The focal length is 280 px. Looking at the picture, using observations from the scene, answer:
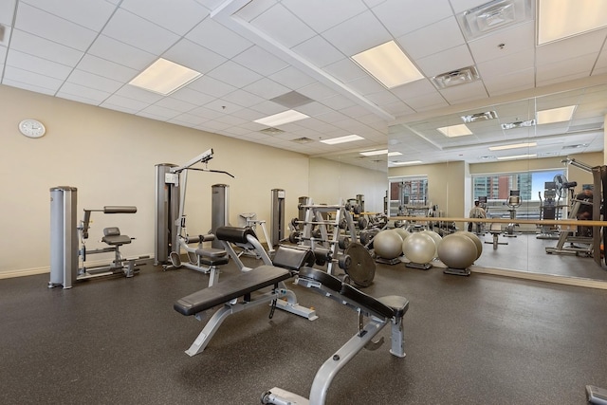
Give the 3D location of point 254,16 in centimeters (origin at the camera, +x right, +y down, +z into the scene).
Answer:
(-44, -166, 249)

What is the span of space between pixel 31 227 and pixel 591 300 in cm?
729

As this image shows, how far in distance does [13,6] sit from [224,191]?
3601mm

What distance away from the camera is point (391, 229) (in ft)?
18.3

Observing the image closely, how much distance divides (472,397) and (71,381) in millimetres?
2308

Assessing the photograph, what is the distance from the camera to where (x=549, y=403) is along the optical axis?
1499mm

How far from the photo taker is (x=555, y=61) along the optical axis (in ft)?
10.4

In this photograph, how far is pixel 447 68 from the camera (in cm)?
334

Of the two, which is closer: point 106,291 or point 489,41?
point 489,41

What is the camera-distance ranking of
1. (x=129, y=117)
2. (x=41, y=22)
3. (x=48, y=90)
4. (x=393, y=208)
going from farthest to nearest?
(x=393, y=208) > (x=129, y=117) > (x=48, y=90) > (x=41, y=22)

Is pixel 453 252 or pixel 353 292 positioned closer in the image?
pixel 353 292

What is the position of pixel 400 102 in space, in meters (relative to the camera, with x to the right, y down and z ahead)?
(1.56, -1.59, 4.46)

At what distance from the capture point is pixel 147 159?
5.25 metres

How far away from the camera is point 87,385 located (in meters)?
1.62

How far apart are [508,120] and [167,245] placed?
6.02 m

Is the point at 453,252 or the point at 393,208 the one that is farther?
the point at 393,208

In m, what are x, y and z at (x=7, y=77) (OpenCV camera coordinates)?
(-3.84, -1.62, 3.62)

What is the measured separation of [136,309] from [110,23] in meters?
2.72

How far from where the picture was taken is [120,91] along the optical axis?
4027 millimetres

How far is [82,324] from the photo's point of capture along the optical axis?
2.44 m

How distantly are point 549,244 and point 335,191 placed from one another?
209 inches

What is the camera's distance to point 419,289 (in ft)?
11.4

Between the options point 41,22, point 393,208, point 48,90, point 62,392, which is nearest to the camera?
point 62,392
